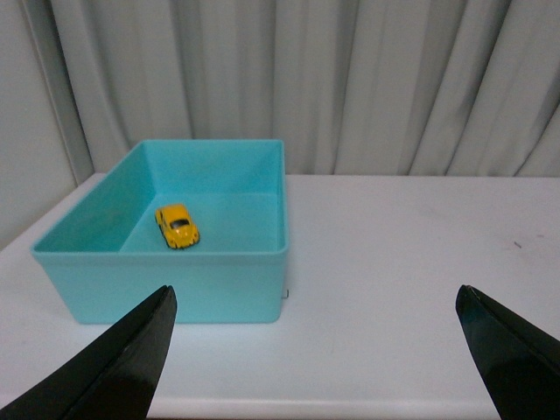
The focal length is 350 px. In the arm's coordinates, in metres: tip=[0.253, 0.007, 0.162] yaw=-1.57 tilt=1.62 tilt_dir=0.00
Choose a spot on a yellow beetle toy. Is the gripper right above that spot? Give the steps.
Yellow beetle toy: at (176, 226)
Where the gripper would land: below the picture
Offset right in the picture ~ -0.146 m
Offset up in the picture ~ 0.343 m
Picture right, in the arm's axes = (cos(yaw), sin(yaw)) = (cos(-1.57), sin(-1.57)) = (0.001, -1.000)
Picture up, in the arm's axes = (-sin(yaw), cos(yaw)) = (1.000, 0.001)
Move = offset right * picture right + offset up * picture up = -0.146 * (0.001, -1.000) + 0.343 * (1.000, 0.001) = (0.343, 0.146) m
New position = tip + move = (0.253, 0.007) + (0.343, 0.146) = (0.596, 0.153) m
Length of the move = sqrt(0.343**2 + 0.146**2) = 0.373 m
Lined up (within 0.02 m)? 0.373 >= 0.02, so no
